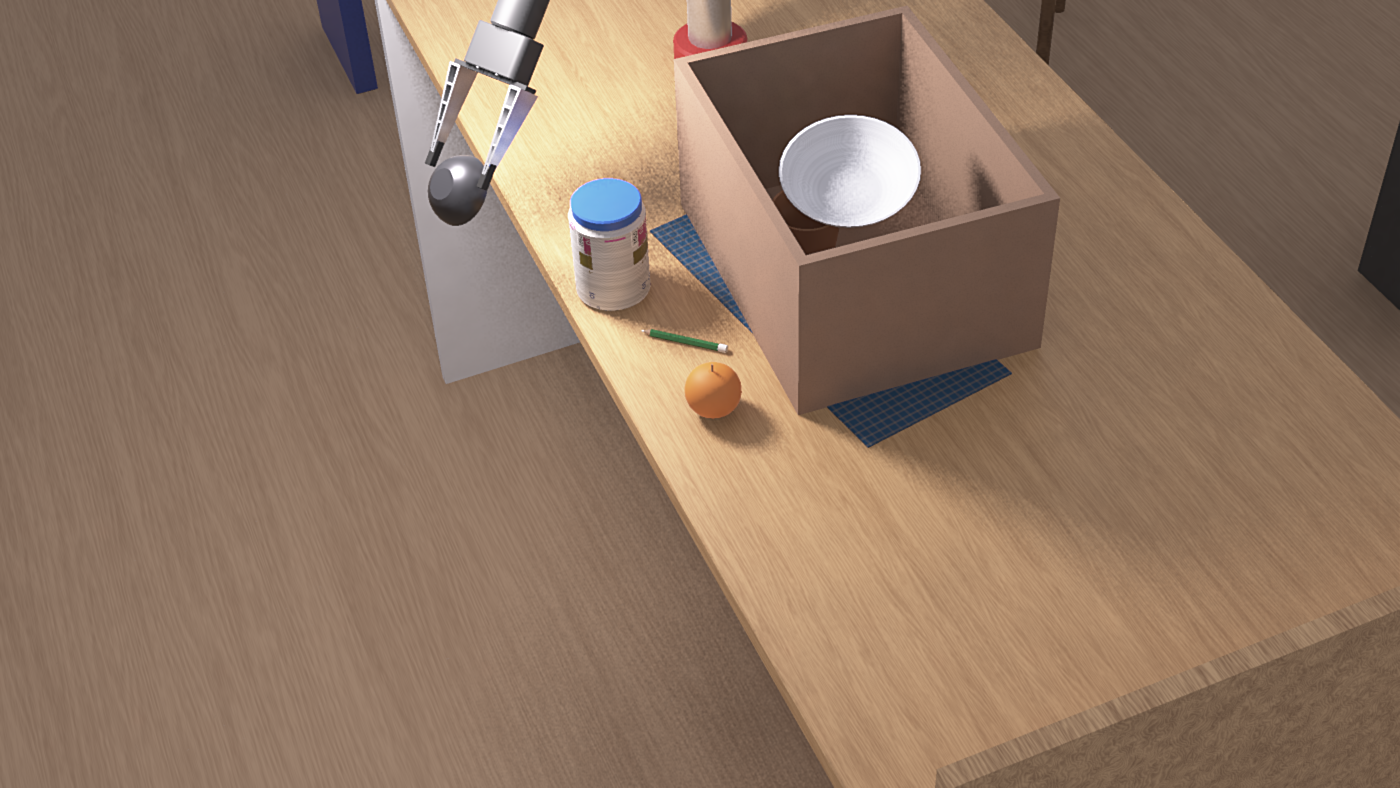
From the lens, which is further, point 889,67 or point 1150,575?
point 889,67

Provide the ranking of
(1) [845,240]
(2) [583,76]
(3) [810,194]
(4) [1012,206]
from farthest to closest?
1. (2) [583,76]
2. (1) [845,240]
3. (3) [810,194]
4. (4) [1012,206]

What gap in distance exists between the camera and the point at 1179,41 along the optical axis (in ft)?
13.173

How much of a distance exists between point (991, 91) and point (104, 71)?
230.9 cm

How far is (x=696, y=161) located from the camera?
2.232 m

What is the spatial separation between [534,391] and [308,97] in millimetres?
1053

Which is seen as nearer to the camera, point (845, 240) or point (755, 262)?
point (755, 262)

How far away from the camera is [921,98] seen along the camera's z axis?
7.464 ft

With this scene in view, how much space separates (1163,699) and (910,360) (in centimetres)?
68.4

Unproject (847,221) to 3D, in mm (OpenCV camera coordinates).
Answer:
(166, -194, 2111)

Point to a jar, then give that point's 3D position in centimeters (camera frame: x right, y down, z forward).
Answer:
(609, 244), at (-10.4, -17.1, 214.7)

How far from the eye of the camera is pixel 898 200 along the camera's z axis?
210.8 cm

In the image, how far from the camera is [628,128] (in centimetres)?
248.2

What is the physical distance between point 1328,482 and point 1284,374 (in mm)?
166

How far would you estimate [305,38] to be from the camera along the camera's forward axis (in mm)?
4133

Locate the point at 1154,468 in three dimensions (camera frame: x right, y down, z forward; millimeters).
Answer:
(489, 80, 2018)

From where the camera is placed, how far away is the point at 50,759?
2793 mm

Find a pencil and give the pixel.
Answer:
(686, 340)

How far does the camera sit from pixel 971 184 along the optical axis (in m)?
2.195
